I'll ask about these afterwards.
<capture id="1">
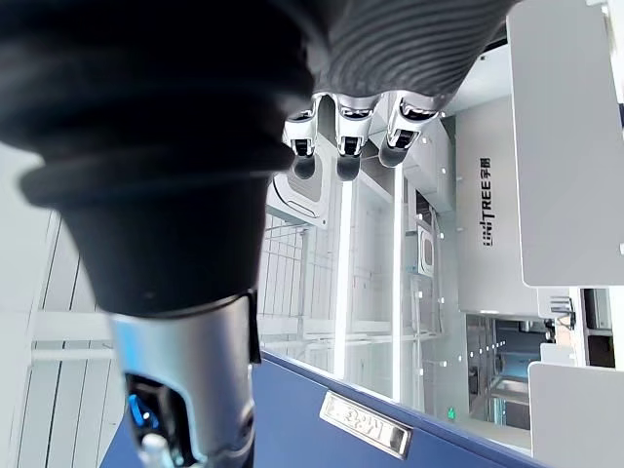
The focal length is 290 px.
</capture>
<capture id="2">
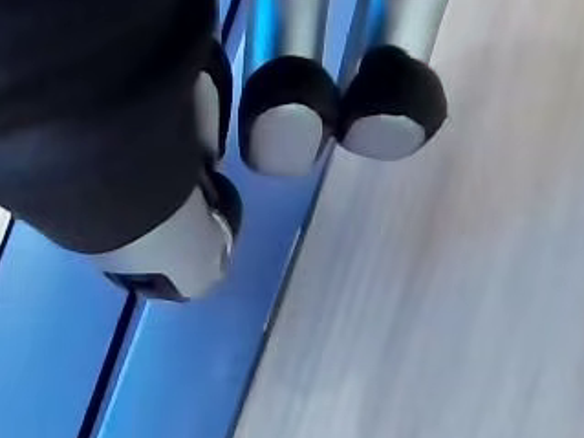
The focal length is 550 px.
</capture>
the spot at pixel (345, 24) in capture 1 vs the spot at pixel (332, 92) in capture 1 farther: the spot at pixel (332, 92) in capture 1
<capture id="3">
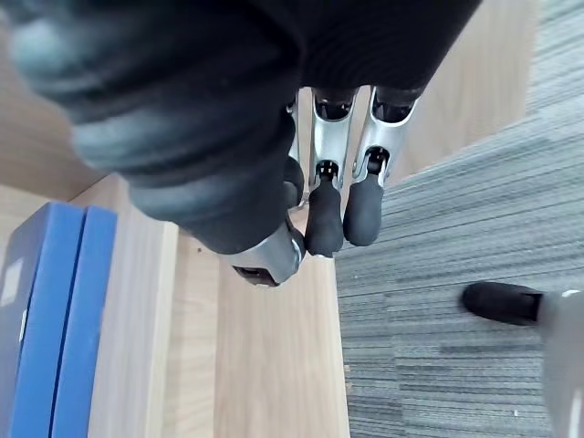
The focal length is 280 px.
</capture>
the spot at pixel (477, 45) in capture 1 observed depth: 8.8 centimeters
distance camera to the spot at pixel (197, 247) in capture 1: 6.1 centimeters
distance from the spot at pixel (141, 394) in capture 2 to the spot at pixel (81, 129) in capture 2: 7.4 centimeters
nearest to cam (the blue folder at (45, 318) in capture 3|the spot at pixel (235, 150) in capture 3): the spot at pixel (235, 150) in capture 3
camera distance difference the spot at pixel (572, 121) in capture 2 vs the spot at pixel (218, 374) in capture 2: 3.5 centimeters
